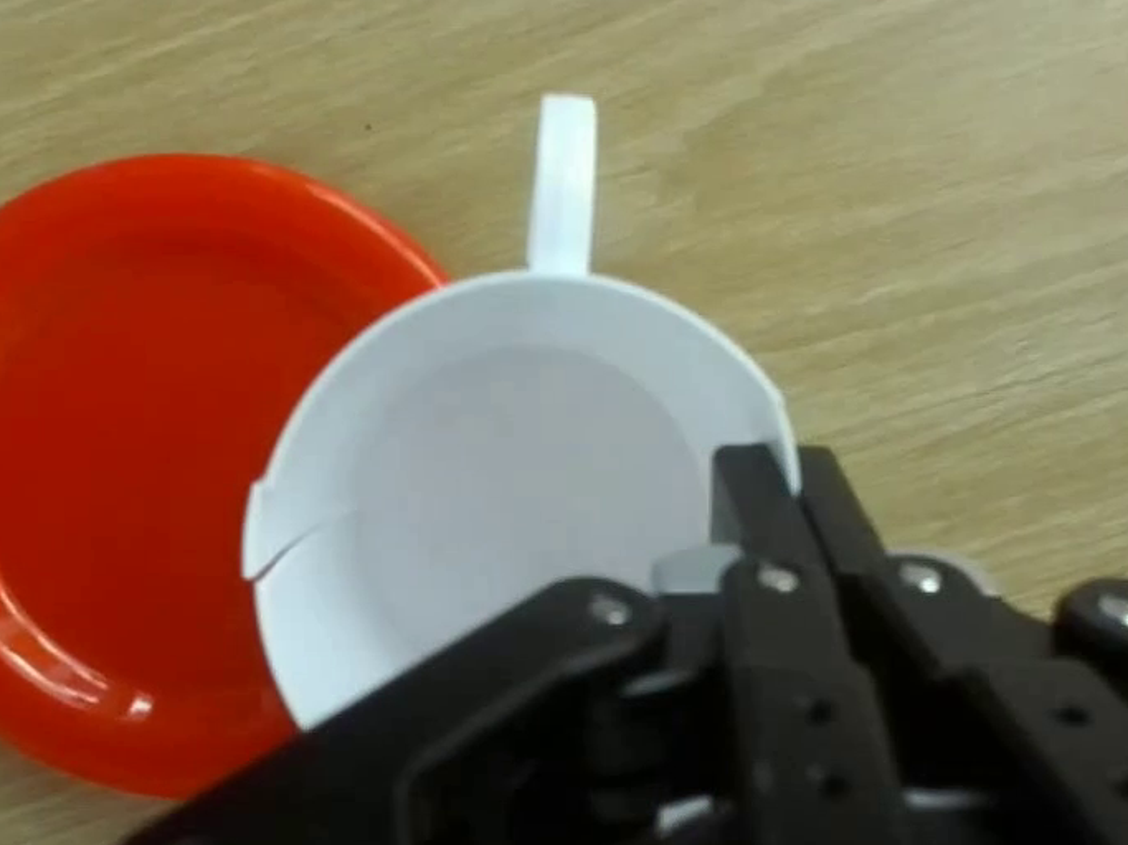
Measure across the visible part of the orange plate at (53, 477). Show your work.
Actual size ≈ 13.2 cm
Edges: (15, 744), (219, 155)
Size in pixels = √((219 - 15)² + (744 - 155)²) = 623 px
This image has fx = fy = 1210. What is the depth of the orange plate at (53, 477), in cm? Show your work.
Depth = focal length × actual size / size in pixels = 1210 × 13.2 / 623 = 25.6 cm
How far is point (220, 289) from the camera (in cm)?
25.8
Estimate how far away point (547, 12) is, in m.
0.264
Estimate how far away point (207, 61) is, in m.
0.261
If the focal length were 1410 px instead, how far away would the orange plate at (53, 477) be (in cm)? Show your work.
Depth = focal length × actual size / size in pixels = 1410 × 13.2 / 623 = 29.9 cm
